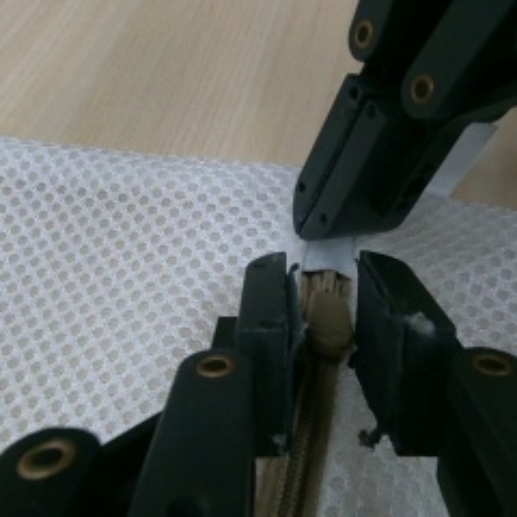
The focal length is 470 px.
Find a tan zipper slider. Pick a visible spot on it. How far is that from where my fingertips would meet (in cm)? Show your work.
Where the fingertips would meet: at (328, 266), depth ~ 11.2 cm
Tan zipper slider: at (326, 324), depth ~ 9.6 cm
Ahead = object depth - fingertip depth = 9.6 - 11.2 = -1.6 cm
Right of the fingertips ~ -0.2 cm
Down from the fingertips ~ 1.1 cm
Total distance = sqrt(ahead**2 + right**2 + down**2) = sqrt((-1.6)**2 + (-0.2)**2 + 1.1**2) = 2.0 cm
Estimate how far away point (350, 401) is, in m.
0.094
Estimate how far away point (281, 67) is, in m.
0.163
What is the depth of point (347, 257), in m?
0.107
